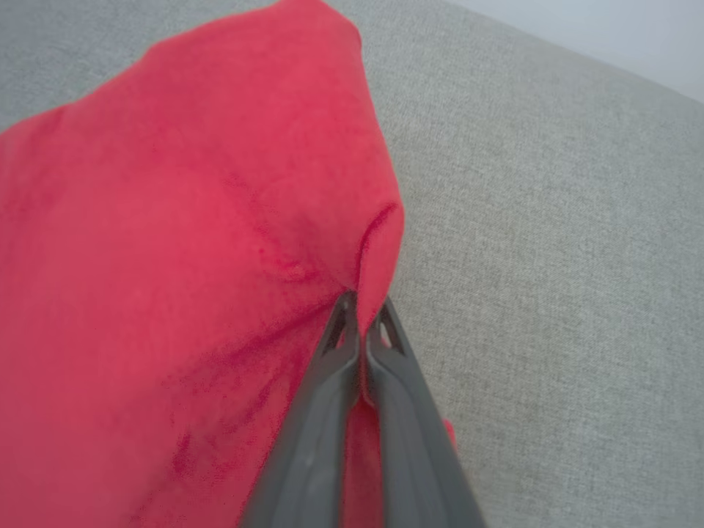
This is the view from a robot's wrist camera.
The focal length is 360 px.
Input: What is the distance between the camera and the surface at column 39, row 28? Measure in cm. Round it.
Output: 21cm
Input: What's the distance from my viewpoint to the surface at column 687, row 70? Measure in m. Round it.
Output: 0.39m
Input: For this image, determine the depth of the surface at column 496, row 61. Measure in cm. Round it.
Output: 25cm
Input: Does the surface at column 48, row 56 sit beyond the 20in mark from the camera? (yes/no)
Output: No
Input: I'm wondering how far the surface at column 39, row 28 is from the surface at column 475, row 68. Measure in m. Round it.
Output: 0.26m
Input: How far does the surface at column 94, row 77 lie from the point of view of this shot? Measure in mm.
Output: 197mm
